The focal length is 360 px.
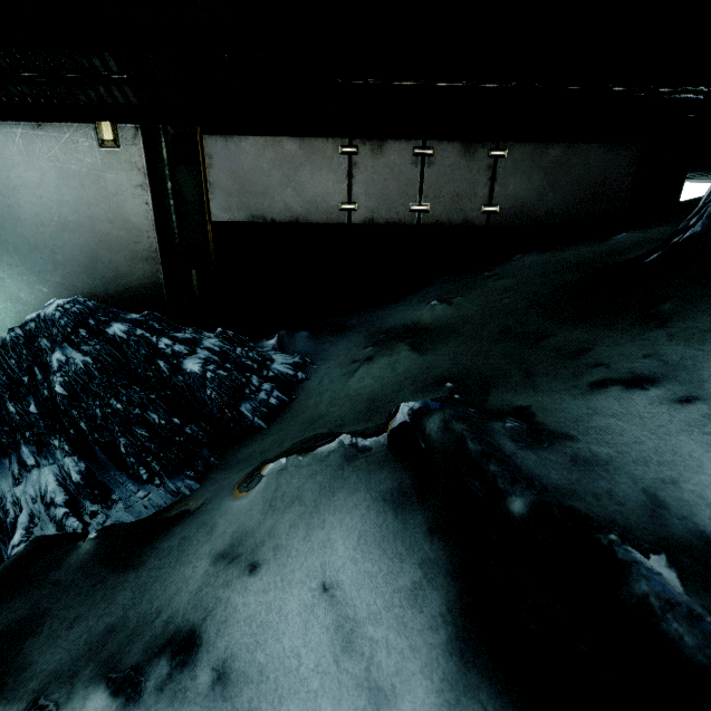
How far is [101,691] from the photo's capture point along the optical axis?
0.86 m

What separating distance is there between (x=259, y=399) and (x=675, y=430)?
68.6 inches

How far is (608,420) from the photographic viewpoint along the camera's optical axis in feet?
3.25

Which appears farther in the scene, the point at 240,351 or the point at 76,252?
the point at 76,252

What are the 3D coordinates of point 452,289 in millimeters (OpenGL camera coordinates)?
(742, 503, -2731)

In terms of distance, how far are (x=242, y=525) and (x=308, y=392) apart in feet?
2.93

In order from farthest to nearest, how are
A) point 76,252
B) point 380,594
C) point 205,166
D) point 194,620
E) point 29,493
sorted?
point 76,252 → point 205,166 → point 29,493 → point 194,620 → point 380,594

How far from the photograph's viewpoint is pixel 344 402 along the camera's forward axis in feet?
5.90

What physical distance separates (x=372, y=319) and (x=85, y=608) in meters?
2.22

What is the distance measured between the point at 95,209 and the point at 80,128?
0.52 metres

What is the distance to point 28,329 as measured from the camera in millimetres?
2034

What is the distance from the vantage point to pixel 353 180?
2.61 meters

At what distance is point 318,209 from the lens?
2668mm

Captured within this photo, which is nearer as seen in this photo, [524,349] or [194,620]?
[194,620]

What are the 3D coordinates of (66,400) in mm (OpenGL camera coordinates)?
(-1493, -230, -1841)

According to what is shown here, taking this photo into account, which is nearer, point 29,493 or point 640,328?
point 640,328

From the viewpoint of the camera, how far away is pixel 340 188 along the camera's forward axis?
262 cm

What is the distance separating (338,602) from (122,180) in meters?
3.02

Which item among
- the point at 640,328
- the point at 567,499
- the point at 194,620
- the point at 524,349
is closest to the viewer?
the point at 567,499

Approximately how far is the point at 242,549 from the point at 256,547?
55mm

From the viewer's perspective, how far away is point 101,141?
2.50 m

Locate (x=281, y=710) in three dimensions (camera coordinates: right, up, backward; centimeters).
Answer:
(-16, -79, -80)

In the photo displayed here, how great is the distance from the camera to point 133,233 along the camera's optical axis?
8.88 ft
